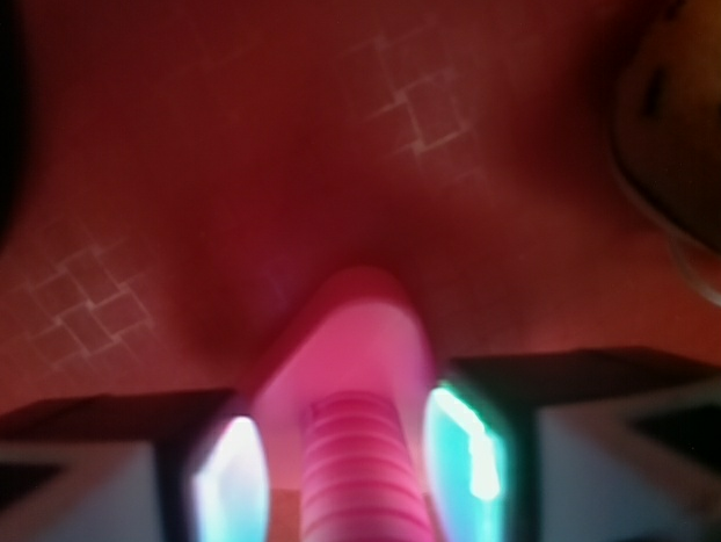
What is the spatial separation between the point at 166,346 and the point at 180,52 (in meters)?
0.050

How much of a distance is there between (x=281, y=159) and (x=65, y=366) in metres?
0.059

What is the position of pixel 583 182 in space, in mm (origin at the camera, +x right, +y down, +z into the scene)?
(39, -15, 67)

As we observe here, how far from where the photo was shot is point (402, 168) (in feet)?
0.204

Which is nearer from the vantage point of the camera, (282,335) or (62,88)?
(62,88)

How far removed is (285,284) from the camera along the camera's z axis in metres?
0.068

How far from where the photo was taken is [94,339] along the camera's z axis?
0.067m

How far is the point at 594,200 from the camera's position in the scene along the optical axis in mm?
69

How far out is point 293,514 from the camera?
9.6 centimetres

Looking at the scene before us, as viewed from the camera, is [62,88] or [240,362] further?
[240,362]

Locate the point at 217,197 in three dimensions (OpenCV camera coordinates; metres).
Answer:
(-0.023, -0.012, 0.060)

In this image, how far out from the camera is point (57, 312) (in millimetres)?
64

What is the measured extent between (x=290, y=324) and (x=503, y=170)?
1.81 inches

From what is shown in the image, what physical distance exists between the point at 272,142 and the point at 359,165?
1.4cm

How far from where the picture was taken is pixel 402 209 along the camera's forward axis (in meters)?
0.065

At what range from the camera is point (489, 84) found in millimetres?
58

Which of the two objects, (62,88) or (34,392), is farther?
(34,392)

